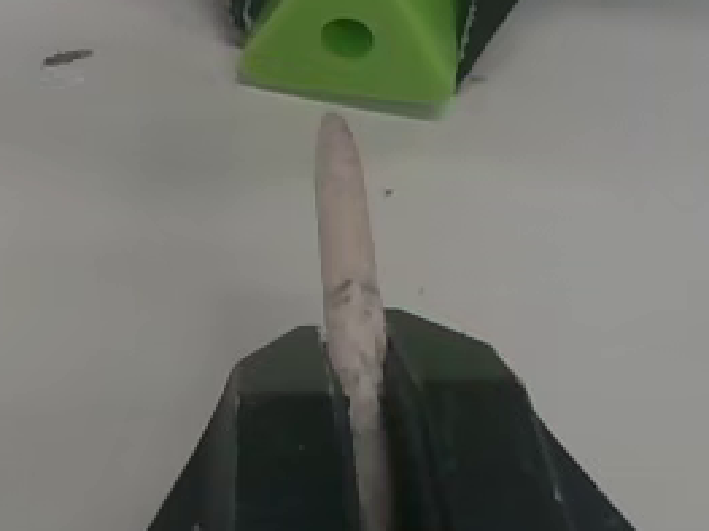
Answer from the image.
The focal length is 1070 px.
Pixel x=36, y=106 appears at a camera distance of seventeen centimetres.
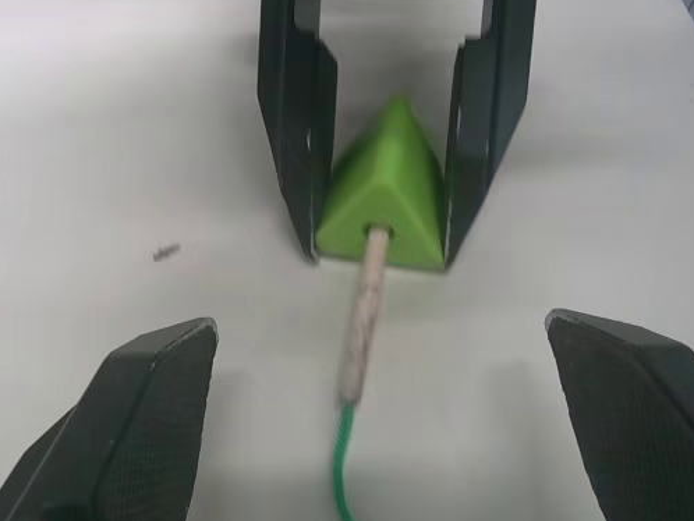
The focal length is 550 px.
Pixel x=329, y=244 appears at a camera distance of thirteen centimetres.
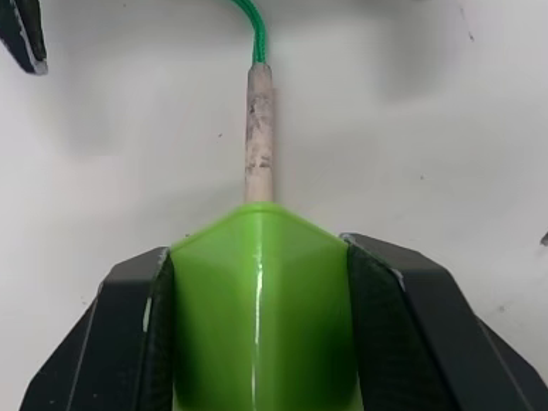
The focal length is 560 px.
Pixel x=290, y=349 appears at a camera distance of eight centimetres.
